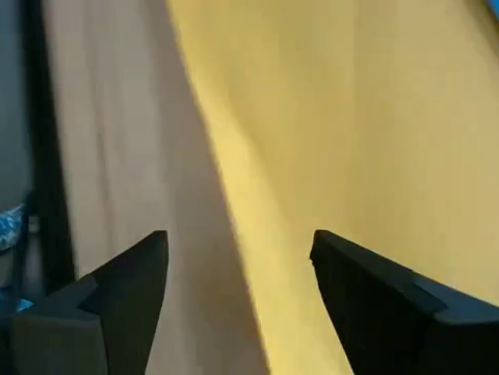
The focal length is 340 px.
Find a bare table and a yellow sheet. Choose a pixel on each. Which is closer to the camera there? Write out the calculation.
Bare table: pixel (119, 156), depth: about 17.1 cm
Yellow sheet: pixel (368, 156), depth: about 14.4 cm
Comparison: 14.4 < 17.1
Answer: yellow sheet
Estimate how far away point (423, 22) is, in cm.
14.6
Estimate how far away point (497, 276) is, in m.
0.13
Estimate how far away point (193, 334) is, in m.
0.15
